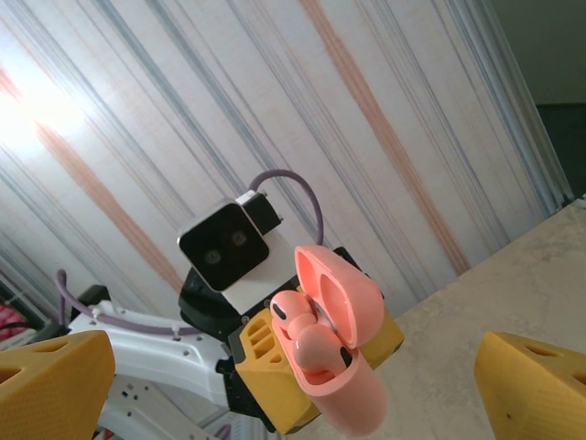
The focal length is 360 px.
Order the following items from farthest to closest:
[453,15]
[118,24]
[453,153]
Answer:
[453,153] > [453,15] > [118,24]

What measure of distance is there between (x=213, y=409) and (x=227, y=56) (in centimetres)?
77.0

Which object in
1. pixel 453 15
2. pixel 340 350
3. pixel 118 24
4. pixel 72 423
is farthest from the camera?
pixel 453 15

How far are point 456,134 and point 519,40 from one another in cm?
276.0

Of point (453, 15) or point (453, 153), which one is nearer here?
point (453, 15)

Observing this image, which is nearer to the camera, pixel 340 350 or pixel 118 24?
pixel 340 350

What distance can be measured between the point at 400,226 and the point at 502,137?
10.82 inches

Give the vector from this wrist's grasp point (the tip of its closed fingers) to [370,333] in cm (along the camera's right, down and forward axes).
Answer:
(2.2, -0.1, 1.0)

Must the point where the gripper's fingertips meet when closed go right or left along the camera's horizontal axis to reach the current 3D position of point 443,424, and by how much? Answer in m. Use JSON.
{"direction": "right", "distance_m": 0.216}

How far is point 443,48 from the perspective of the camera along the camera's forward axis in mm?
681

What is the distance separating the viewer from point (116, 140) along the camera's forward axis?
0.674 meters

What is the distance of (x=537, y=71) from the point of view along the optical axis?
2806 mm

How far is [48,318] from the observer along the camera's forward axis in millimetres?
751

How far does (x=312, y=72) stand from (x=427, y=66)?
0.222 metres

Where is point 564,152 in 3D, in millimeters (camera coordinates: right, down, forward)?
(1812, -431, 2367)

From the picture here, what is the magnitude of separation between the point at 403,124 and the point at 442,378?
465mm

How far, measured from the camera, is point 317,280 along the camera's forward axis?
0.132m

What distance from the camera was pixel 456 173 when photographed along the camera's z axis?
2.467ft

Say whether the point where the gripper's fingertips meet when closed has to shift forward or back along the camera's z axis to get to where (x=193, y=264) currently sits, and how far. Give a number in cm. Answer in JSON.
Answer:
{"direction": "forward", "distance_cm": 10.9}

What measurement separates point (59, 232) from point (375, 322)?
77.6cm

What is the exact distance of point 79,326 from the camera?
0.365 m

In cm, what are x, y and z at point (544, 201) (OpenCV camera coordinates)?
(55.5, -3.6, 78.3)

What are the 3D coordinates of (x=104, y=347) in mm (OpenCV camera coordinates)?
(-48, 34, 93)

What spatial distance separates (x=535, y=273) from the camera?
631 millimetres

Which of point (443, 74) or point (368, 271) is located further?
point (368, 271)

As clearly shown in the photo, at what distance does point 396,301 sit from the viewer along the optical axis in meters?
0.815

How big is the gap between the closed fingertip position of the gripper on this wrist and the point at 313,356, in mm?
18
